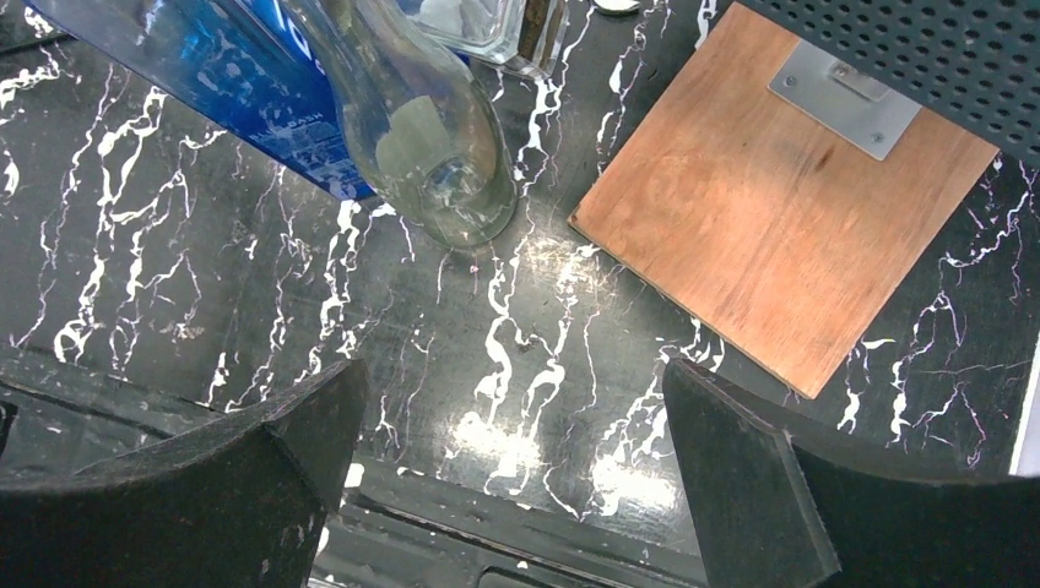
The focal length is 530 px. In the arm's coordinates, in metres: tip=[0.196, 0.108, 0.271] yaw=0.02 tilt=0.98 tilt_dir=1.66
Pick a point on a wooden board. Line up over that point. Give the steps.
Wooden board: pixel (774, 227)
Spot straight below the gripper: (547, 357)
Offset right in the picture ≈ 0.169 m
Offset up in the picture ≈ 0.094 m
Picture right, in the arm's axes = (cos(yaw), sin(yaw)) = (cos(0.02), sin(0.02)) = (1.000, 0.020)
Picture up, in the arm's axes = (-sin(yaw), cos(yaw)) = (-0.020, 1.000)
Move = offset right × picture right + offset up × picture up = 0.169 × (1.000, 0.020) + 0.094 × (-0.020, 1.000) = (0.167, 0.097) m
New position = tip + move = (0.196, 0.108) + (0.167, 0.097) = (0.363, 0.205) m
Length of the move = √(0.167² + 0.097²) = 0.193 m
Already lined up (within 0.02 m)? 0.193 ≥ 0.02, so no
